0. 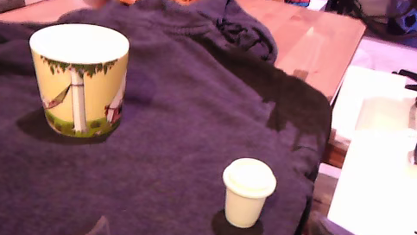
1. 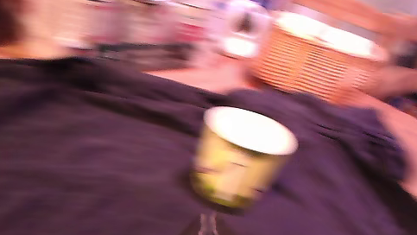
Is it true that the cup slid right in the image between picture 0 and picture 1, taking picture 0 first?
yes

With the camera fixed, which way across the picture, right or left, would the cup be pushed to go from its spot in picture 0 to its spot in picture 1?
right

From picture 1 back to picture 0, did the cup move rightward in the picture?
no

